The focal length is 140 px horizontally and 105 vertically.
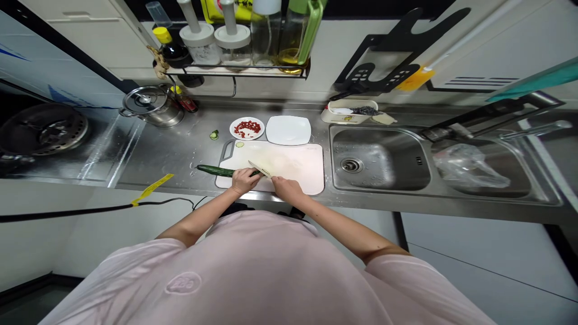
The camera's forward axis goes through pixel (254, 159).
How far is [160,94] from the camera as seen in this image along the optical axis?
0.547 metres

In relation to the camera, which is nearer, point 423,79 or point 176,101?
point 423,79

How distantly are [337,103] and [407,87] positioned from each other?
0.202 m

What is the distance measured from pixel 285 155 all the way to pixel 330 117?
284 mm

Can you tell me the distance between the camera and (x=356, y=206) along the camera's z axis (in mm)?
501

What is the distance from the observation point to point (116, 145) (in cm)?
63.7

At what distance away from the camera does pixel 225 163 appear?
560 mm

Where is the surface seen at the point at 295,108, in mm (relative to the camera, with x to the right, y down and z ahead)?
(187, -307, 646)

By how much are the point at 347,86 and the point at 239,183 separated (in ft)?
1.753

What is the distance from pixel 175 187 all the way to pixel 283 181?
1.356 feet

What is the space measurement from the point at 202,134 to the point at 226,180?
11.67 inches

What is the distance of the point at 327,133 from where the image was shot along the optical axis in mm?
601

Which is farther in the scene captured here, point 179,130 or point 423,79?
point 179,130

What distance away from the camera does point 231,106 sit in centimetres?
68.5

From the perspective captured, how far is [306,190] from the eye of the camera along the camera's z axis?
51.2 cm

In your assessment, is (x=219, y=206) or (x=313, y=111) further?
(x=313, y=111)

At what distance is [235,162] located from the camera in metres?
0.560

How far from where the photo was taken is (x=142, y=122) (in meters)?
0.660

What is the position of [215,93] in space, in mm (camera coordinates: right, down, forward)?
(-173, -399, 651)

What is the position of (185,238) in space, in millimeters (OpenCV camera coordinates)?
(-150, 226, 311)

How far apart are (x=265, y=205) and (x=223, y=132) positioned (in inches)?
32.55
